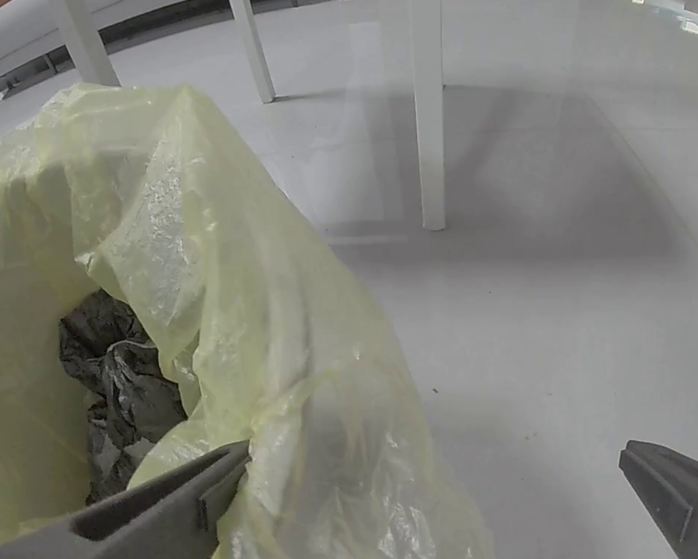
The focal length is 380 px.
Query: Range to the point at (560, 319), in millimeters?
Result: 329 mm
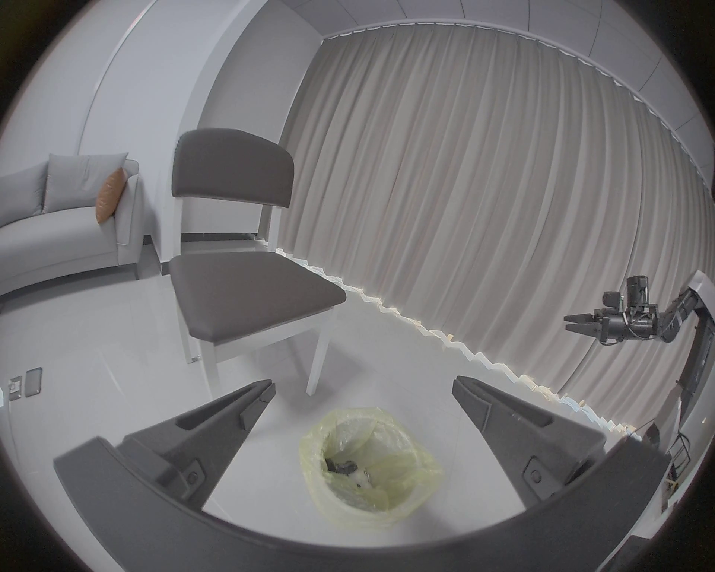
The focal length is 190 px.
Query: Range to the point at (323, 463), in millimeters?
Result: 279 mm
